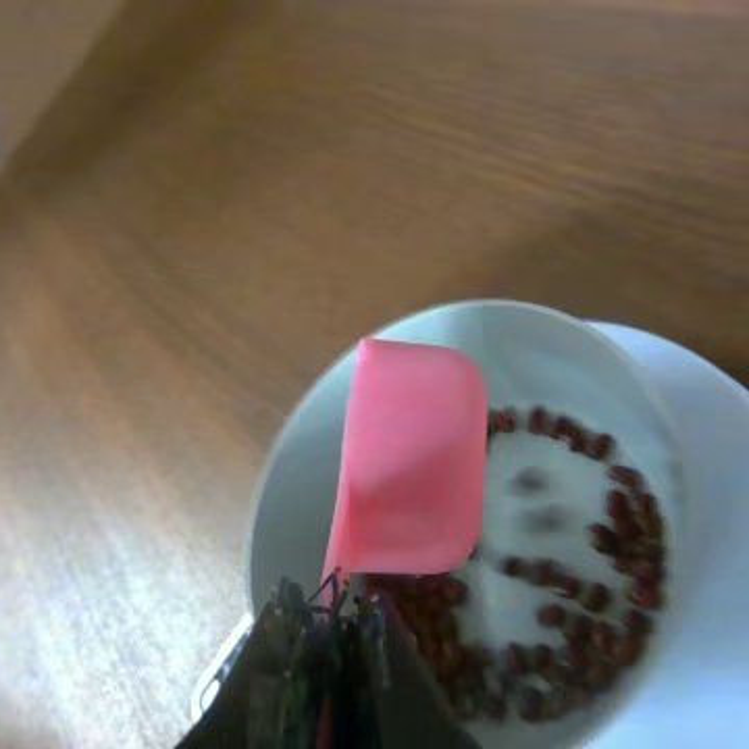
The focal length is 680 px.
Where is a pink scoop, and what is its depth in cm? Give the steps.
Location: (406, 523)
Edges: (399, 573), (432, 347)
Apparent span = √((432 - 399)² + (573 - 347)²) = 228 px
Real span ≈ 3.7 cm
Distance = focal length · real span / apparent span = 680 · 3.7 / 228 = 11.0 cm
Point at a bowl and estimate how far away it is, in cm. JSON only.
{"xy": [550, 363], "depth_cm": 19.2}
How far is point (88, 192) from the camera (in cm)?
61.9
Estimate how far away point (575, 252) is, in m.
0.281
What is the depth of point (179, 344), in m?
0.423
